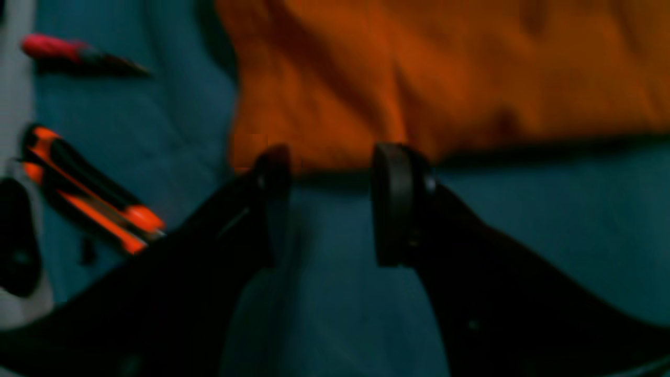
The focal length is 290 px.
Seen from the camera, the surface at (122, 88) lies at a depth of 0.201 meters.
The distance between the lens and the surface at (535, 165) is 0.126 meters.
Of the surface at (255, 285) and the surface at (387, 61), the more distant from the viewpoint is the surface at (255, 285).
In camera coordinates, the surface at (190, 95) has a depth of 0.182 meters.
